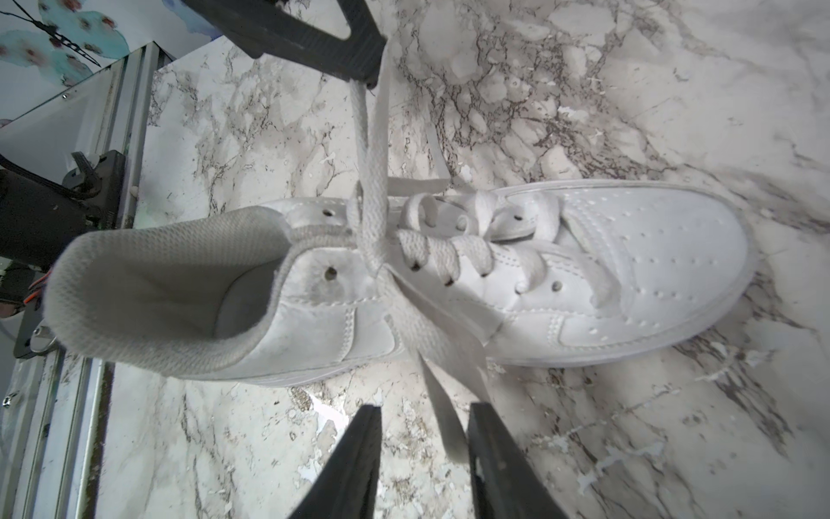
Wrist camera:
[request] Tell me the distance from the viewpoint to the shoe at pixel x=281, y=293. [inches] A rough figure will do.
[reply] 4
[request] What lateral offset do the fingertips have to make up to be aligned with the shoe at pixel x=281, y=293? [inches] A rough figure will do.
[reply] 2 to the left
